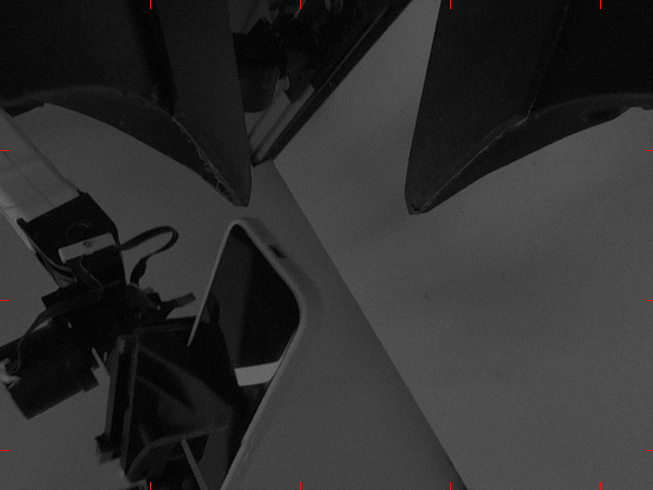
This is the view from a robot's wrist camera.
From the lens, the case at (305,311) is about 19.0 cm away.
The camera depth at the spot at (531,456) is 66.7 cm.
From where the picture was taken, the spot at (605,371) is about 50.5 cm away.
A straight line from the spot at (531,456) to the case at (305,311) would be 63.1 cm long.
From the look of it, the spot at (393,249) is 68.9 cm from the camera.
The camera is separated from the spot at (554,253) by 48.7 cm.
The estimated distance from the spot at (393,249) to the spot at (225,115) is 59.5 cm.
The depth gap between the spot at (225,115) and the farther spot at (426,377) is 67.0 cm.
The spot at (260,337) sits 21.2 cm from the camera.
